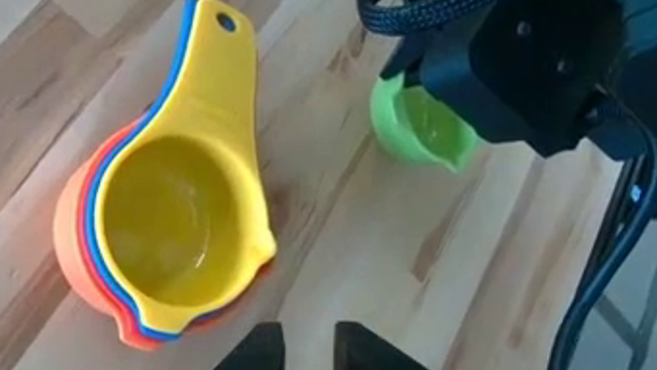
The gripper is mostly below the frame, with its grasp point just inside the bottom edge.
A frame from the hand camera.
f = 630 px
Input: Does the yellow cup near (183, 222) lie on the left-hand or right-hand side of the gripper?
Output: left
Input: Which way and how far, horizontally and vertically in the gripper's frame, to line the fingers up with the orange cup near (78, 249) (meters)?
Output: 0.077 meters to the left, 0.025 meters down
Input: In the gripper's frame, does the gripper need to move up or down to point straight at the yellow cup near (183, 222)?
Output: down
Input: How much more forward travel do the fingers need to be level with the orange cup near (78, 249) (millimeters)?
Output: approximately 119 millimeters
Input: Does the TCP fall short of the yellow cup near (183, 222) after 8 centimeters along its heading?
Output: yes
